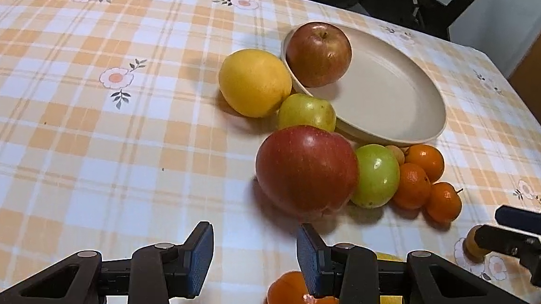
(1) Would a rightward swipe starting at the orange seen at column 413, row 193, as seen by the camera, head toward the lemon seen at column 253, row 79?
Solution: No.
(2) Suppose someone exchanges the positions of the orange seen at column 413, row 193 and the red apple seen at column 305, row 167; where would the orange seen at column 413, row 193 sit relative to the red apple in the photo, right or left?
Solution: Left.
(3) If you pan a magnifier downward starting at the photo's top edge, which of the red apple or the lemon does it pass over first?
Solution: The lemon.
